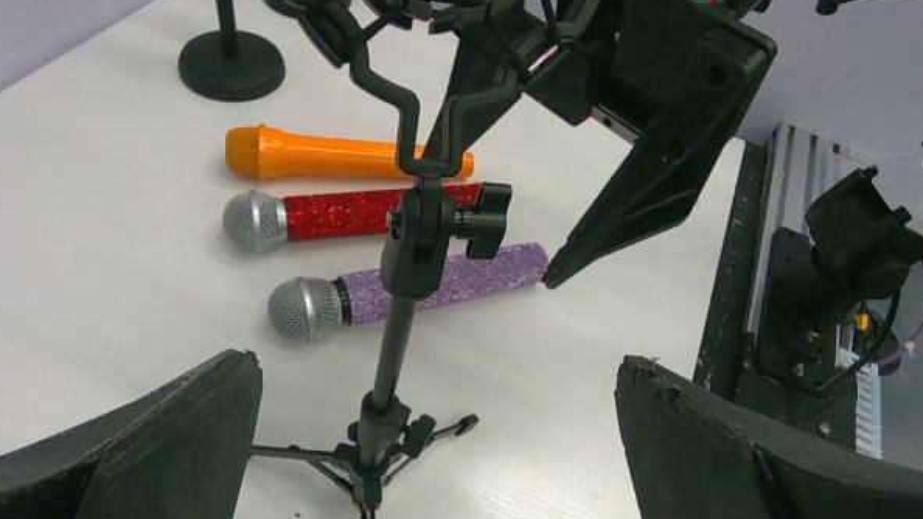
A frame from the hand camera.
Query: Say how far the tool tip is from the mic seen at (260, 153).
Result: The gap between the jaw tips and the mic seen at (260, 153) is about 44.3 centimetres.
Query: Tell me whether the jaws would still fall short of the microphone seen at (305, 308) once pushed 40 centimetres along their axis. Answer yes or no.
Result: No
Query: do i go right to grab the microphone seen at (305, 308)? Answer yes or no.
Result: No
